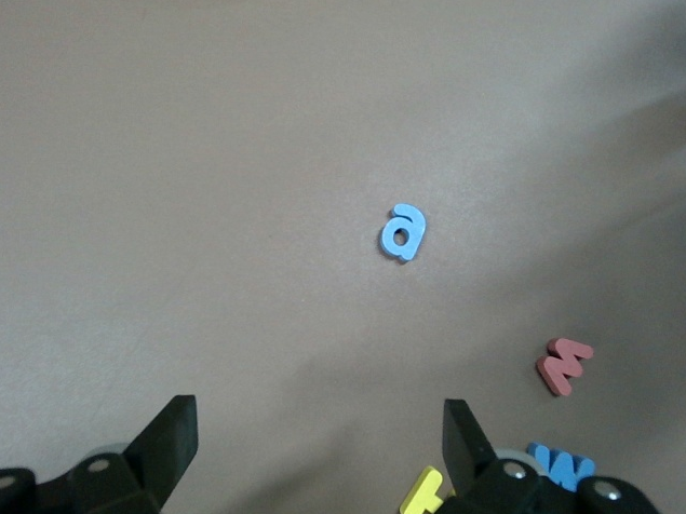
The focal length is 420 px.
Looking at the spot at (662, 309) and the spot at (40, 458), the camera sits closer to the spot at (40, 458).
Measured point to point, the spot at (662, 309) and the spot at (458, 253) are 5.8 inches apart.
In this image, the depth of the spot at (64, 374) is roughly 9.0 inches.
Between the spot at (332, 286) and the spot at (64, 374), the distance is 6.1 inches.
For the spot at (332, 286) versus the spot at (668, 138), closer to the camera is the spot at (332, 286).
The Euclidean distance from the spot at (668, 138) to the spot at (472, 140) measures 5.9 inches.
